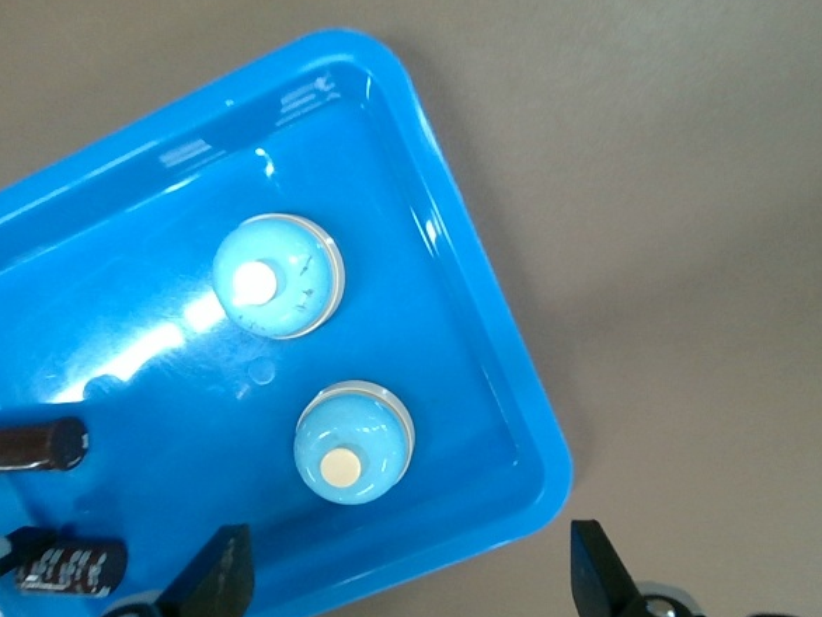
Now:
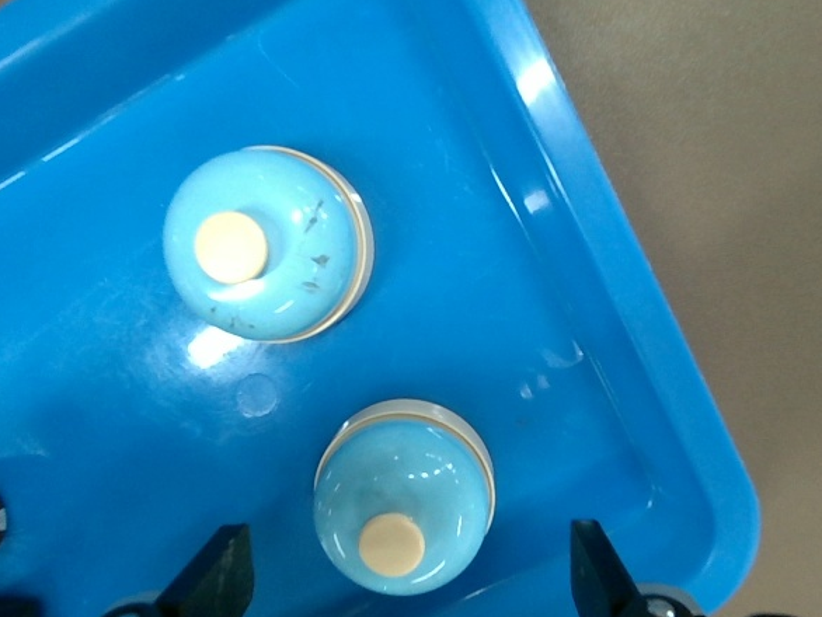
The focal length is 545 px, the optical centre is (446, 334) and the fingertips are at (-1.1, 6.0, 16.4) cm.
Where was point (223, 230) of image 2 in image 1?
[251, 271]
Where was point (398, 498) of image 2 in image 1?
[347, 441]
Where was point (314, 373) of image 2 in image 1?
[301, 359]
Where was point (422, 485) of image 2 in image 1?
[363, 434]
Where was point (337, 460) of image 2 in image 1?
[310, 417]
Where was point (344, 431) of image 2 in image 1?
[318, 397]
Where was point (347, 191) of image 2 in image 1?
[324, 239]
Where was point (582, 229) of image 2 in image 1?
[463, 272]
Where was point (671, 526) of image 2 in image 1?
[523, 476]
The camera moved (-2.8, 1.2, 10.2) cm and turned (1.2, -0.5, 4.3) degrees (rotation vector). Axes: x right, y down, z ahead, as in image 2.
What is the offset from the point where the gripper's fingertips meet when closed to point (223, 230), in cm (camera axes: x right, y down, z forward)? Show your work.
In image 1: (251, 271)
Lens distortion: small
Corrected for the turn = (251, 271) rotated by (-1.2, 0.5, -4.3) degrees = (253, 297)
Parallax in y = 297 - 230 = 67 px
Pixels from centre = 297 - 334 = -37 px
Depth = (focal length * move down - pixels from centre * move ahead) / parallax = (545 * 1.2 - (-37) * 10.2) / 67 = (654 - (-377.4)) / 67 = 1031.4 / 67 = 15.4 cm
Right of the camera = (x - centre x) * depth / focal length = (223 - 446) * 15.4 / 545 = -6.3 cm
Down from the camera = (y - centre y) * depth / focal length = (230 - 334) * 15.4 / 545 = -2.9 cm
Offset = (right, down, depth) - fingertips = (-6.3, -2.9, 15.4) - (-1.1, 6.0, 16.4) = (-5.2, -8.9, -1.0) cm
Between the fingers? no
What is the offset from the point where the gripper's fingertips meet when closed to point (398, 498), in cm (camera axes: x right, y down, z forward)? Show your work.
In image 1: (347, 441)
Lens distortion: small
Corrected for the turn = (347, 441) rotated by (-1.2, 0.5, -4.3) degrees = (360, 460)
Parallax in x = 360 - 398 = -38 px
Pixels from centre = 360 - 446 = -86 px
Depth = (focal length * move right - pixels from centre * move ahead) / parallax = (545 * (-2.8) - (-86) * 10.2) / (-38) = (-1526 - (-877.2)) / (-38) = -648.8 / (-38) = 17.1 cm
Right of the camera = (x - centre x) * depth / focal length = (398 - 446) * 17.1 / 545 = -1.5 cm
Down from the camera = (y - centre y) * depth / focal length = (498 - 334) * 17.1 / 545 = 5.1 cm
Offset = (right, down, depth) - fingertips = (-1.5, 5.1, 17.1) - (-1.1, 6.0, 16.4) = (-0.4, -0.9, 0.7) cm
Between the fingers? maybe
